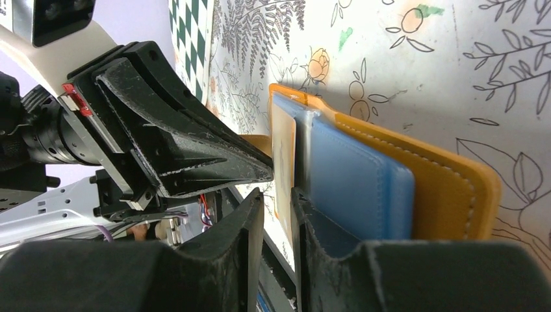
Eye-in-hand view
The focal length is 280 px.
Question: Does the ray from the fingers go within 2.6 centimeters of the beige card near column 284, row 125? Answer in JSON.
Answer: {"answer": true}

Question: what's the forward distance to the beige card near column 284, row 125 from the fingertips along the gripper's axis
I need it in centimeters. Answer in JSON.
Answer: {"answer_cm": 3.8}

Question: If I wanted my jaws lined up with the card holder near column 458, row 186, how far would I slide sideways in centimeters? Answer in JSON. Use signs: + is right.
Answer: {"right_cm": 5.6}

